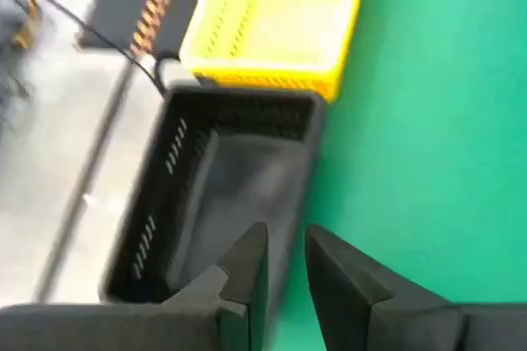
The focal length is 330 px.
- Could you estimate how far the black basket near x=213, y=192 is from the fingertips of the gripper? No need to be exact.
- About 0.16 metres.
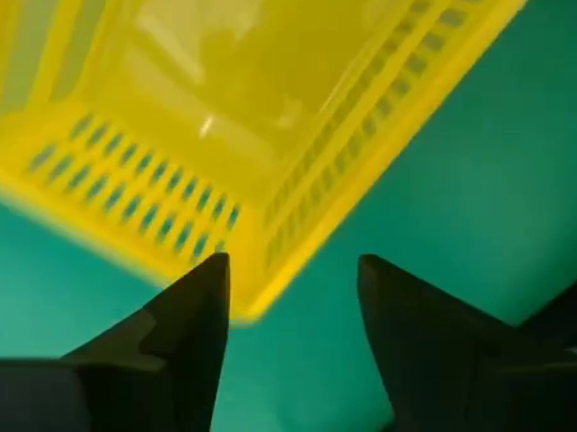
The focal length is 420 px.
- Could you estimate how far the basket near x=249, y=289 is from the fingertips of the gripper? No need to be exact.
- About 0.05 metres.
